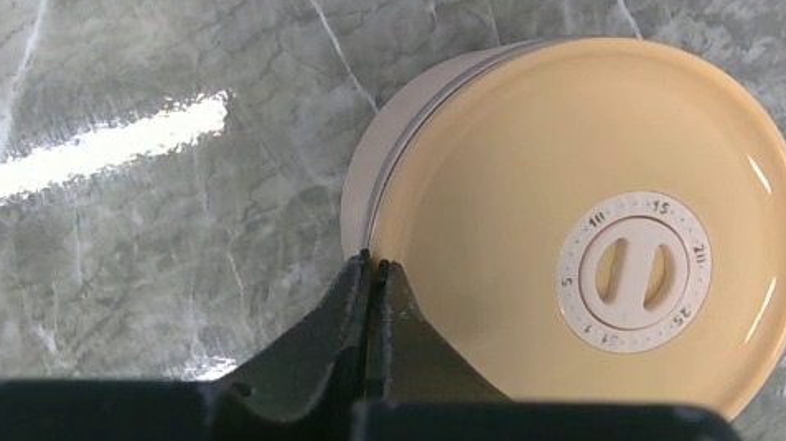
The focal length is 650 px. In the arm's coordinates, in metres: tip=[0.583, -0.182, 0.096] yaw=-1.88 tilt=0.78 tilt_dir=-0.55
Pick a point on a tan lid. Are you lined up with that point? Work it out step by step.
Tan lid: at (584, 139)
Spot straight below the gripper: (343, 224)
Offset right in the image ≈ 0.049 m
Offset up in the image ≈ 0.031 m
Image right, in the arm's axes = (cos(yaw), sin(yaw)) = (cos(-1.88), sin(-1.88)) = (-0.304, -0.953)
Image up, in the arm's axes = (-sin(yaw), cos(yaw)) = (0.953, -0.304)
Move = offset right × image right + offset up × image up = 0.049 × (-0.304, -0.953) + 0.031 × (0.953, -0.304) = (0.015, -0.056) m
Goal = tip + move = (0.583, -0.182) + (0.015, -0.056) = (0.598, -0.238) m
Length of the move = √(0.015² + (-0.056)²) = 0.058 m
Lined up (within 0.02 m)? 0.058 ≥ 0.02, so no
